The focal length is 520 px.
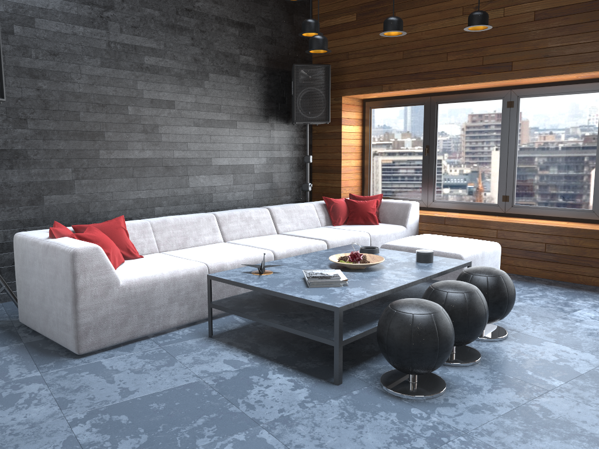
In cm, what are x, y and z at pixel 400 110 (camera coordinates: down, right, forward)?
(-143, 129, 658)

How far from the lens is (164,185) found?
537cm

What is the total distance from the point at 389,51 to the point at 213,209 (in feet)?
9.03

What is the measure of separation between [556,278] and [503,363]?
2.40 m

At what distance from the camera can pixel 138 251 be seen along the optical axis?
13.4 feet

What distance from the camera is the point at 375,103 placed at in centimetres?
680

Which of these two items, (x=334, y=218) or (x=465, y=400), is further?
(x=334, y=218)

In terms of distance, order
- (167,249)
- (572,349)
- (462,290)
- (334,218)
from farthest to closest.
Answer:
(334,218), (167,249), (572,349), (462,290)

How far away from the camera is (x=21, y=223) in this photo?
4.38 metres

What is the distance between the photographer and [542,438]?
225 cm

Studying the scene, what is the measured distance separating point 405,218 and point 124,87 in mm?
3225

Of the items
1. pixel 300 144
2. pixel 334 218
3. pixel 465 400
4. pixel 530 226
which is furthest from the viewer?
pixel 300 144

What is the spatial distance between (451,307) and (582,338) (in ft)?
3.86

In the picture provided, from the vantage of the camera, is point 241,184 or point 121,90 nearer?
point 121,90

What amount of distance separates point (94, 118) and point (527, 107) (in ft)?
14.4

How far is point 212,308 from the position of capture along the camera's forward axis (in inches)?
151

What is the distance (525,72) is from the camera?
5.07 meters

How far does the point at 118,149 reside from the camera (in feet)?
16.3

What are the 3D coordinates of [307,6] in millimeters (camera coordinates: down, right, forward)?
(-2812, 110, 6711)

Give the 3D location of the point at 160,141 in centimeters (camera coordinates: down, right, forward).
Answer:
(-84, -142, 529)

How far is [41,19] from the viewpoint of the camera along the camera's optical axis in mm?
4359

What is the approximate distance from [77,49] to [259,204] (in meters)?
2.67

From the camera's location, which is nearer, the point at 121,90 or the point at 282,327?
the point at 282,327
